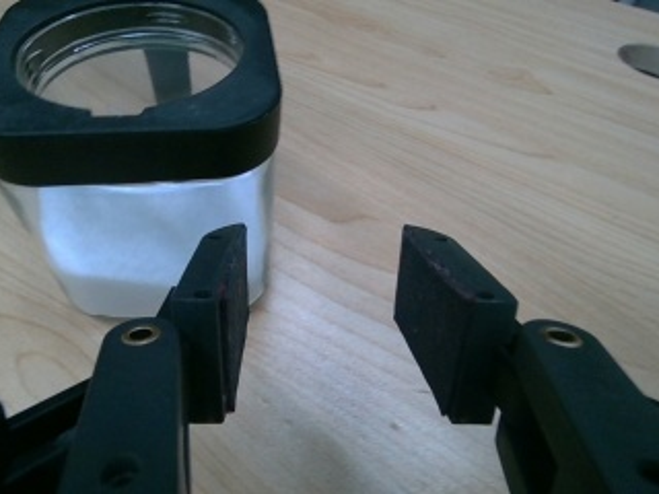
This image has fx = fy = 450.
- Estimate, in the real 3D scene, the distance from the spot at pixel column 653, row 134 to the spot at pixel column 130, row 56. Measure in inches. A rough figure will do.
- around 11 in
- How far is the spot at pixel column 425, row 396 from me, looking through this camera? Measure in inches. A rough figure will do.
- around 6 in
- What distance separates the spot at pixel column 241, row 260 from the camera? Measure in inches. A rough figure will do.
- around 4 in
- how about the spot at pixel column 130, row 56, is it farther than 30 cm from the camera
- no
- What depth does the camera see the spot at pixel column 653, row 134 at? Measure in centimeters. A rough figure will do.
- around 26 cm
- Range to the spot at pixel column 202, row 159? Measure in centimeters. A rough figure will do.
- around 10 cm
